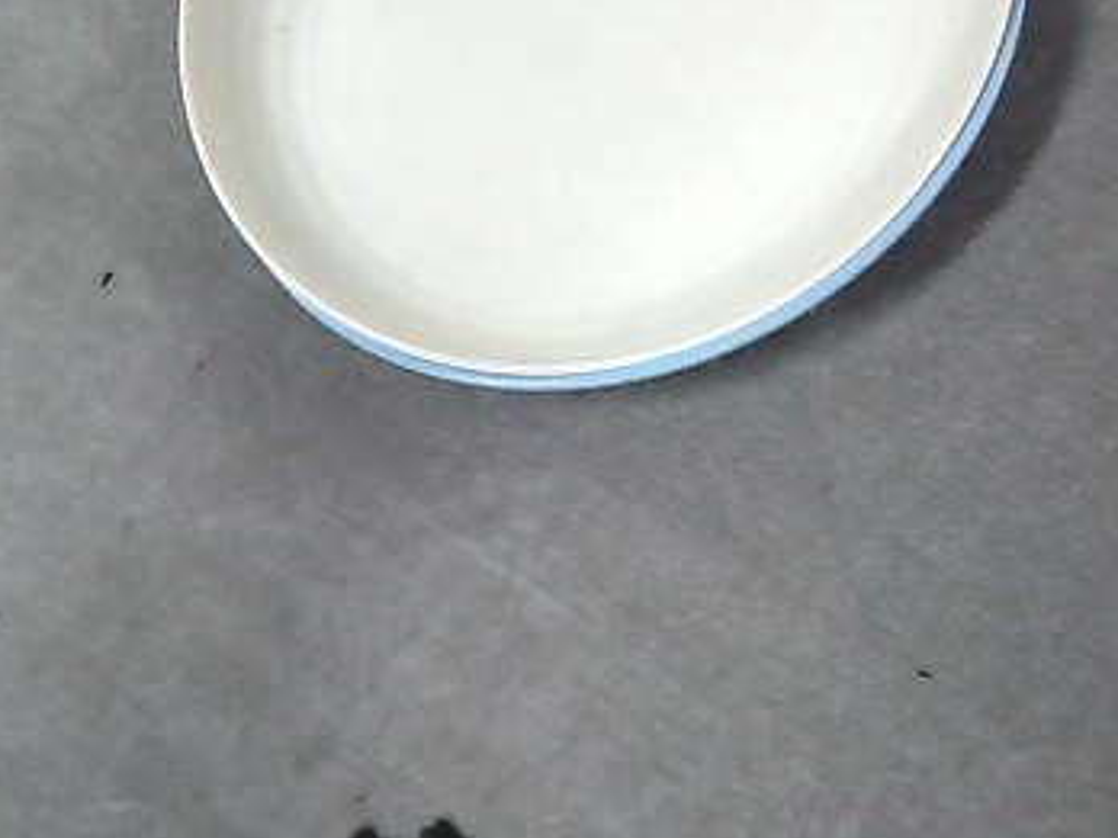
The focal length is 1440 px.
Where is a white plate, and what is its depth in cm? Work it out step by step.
Position in the image: (583, 56)
Edge pixels: (181, 73), (1000, 73)
Span in the image = 1000 - 181 = 819 px
True span ~ 20.0 cm
Distance from the camera = focal length * true span / span in the image = 1440 * 20.0 / 819 = 35.2 cm
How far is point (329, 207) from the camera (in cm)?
37.8
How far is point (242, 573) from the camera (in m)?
0.372
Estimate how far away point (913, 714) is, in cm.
30.8
